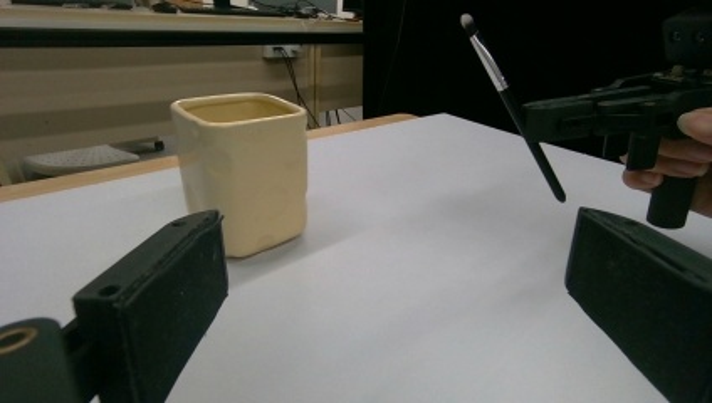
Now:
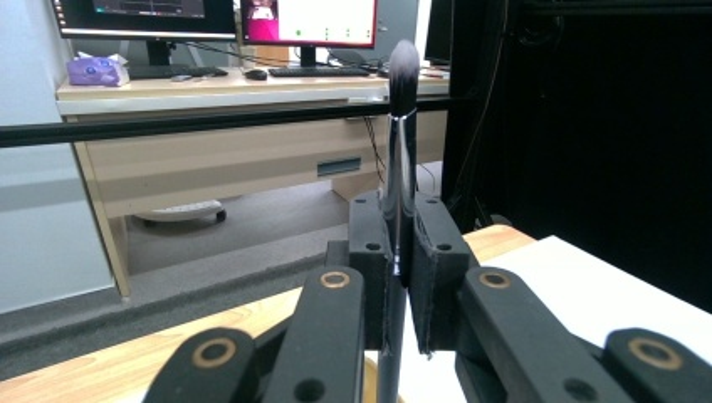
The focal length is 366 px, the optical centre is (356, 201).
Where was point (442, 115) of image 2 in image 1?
[360, 59]
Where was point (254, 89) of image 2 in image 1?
[162, 19]
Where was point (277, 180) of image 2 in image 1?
hidden
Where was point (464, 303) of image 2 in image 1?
on the gripper
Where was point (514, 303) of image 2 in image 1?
on the gripper
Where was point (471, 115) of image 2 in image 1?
[384, 51]
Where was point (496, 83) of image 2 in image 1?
[405, 19]
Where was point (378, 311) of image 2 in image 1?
on the gripper
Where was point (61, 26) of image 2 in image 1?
out of view
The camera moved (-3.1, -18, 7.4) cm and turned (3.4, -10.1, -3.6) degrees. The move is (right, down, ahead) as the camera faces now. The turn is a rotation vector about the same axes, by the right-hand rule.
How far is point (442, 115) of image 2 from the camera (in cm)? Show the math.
In image 1: (360, 59)
Lens distortion: small
Corrected for the turn = (360, 59) rotated by (-3.4, 10.1, 3.6) degrees = (433, 84)
Parallax in y = 84 - 115 = -31 px
Pixels from centre = 84 - 201 = -117 px
Depth = (focal length × move down - pixels from centre × move ahead) / parallax = (366 × (-18) - (-117) × 7.4) / (-31) = (-6588 - (-865.8)) / (-31) = -5722.2 / (-31) = 184.6 cm
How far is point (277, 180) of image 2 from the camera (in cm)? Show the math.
In image 1: hidden, so can't triangulate
Depth by eye ≈ 152.2 cm
